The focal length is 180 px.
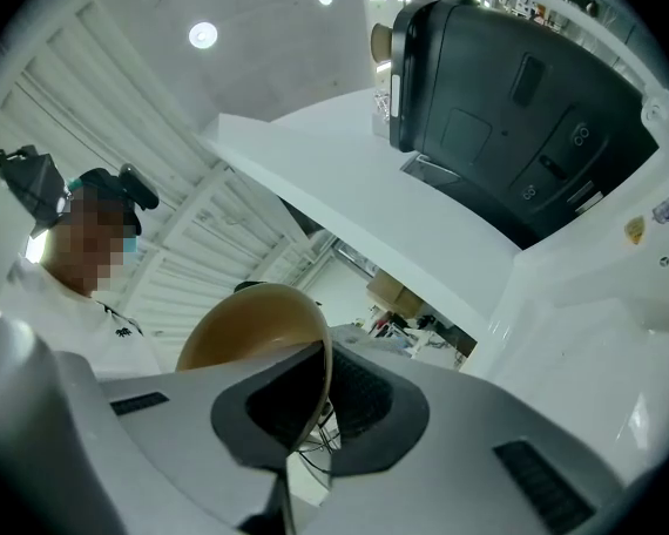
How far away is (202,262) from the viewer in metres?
2.01

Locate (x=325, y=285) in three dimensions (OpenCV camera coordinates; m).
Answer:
(-0.188, 0.393, 3.794)

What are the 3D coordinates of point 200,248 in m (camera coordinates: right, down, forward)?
(-1.659, -0.222, 1.856)

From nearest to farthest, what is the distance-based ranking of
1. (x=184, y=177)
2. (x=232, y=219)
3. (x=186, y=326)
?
(x=184, y=177) < (x=232, y=219) < (x=186, y=326)

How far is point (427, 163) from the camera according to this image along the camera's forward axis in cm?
84.2

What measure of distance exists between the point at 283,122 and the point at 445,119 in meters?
2.66

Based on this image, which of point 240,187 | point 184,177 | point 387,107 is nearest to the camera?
point 387,107

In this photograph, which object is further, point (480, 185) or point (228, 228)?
point (228, 228)

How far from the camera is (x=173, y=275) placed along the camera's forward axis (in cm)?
173.3

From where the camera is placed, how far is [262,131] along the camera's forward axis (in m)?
0.69

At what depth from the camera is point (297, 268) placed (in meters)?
4.04

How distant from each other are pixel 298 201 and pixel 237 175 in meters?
1.29

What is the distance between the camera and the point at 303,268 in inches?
164.01

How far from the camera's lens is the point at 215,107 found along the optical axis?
2.819 feet

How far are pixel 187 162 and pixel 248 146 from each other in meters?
1.11

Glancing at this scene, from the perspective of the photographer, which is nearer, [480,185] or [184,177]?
[480,185]

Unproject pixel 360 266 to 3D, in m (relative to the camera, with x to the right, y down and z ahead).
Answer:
(0.353, -0.007, 2.354)

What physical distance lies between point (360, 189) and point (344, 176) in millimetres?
77

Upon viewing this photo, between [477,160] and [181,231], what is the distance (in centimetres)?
215.0

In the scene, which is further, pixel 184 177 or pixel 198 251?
pixel 198 251

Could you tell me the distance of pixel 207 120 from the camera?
2.871 ft

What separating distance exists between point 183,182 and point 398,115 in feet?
6.08

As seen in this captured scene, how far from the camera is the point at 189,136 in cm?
102.1
